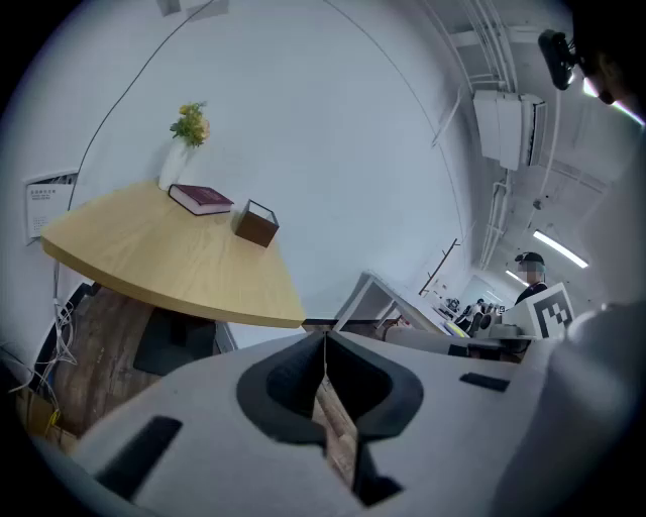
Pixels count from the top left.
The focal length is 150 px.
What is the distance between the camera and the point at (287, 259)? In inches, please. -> 36 in from the camera.
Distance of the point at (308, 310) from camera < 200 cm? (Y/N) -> Y
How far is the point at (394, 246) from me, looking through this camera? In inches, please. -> Somewhere near 52 in.
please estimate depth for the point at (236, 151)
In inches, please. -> 21 in, roughly.
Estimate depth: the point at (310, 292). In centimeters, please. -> 114 cm from the camera.
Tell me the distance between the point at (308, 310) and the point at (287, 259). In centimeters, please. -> ~54 cm
